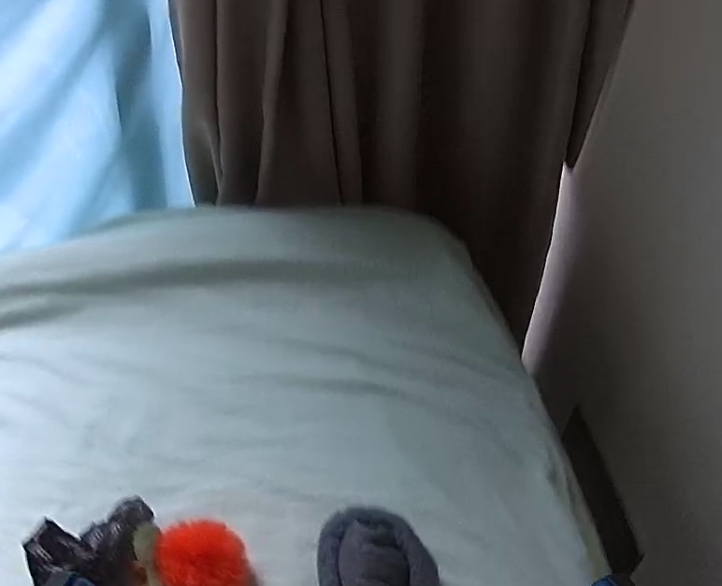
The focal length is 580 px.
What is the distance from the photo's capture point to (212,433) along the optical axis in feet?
1.570

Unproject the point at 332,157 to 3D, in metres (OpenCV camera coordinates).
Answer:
(-0.037, -0.187, 0.774)

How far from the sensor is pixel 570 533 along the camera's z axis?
0.396m

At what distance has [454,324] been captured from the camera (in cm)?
58.9

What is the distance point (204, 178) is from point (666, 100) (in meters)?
0.594

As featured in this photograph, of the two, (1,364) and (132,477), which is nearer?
(132,477)

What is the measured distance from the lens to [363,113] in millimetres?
775

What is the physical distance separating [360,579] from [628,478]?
44.6cm

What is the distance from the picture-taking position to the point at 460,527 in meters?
0.406

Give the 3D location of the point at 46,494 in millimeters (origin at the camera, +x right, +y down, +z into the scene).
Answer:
(-272, 162, 419)

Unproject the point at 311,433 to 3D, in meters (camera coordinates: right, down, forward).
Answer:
(-0.042, 0.119, 0.480)

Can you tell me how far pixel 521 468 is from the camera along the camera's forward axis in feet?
1.487

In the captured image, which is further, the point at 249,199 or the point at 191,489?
the point at 249,199

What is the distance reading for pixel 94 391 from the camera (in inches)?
20.36

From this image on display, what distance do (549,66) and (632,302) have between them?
0.323 metres

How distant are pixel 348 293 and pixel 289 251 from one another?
8.9 cm

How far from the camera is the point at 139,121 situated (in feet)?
2.932

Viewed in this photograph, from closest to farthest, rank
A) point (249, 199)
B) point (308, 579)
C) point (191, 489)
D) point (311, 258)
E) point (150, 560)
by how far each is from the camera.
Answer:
point (150, 560) → point (308, 579) → point (191, 489) → point (311, 258) → point (249, 199)

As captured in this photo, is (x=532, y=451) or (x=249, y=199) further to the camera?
(x=249, y=199)

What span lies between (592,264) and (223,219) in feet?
1.556

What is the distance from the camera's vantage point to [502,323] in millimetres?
593

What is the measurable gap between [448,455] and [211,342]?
26.3cm

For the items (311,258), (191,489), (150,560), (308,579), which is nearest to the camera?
(150,560)
